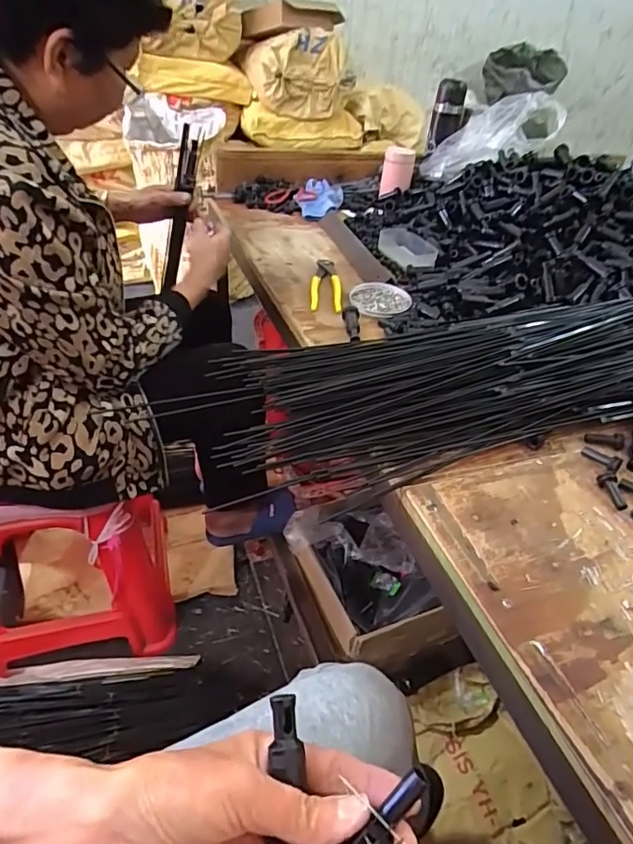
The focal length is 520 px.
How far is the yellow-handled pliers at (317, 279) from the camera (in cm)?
81.2
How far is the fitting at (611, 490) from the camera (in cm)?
50.7
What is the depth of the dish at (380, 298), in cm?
78.7
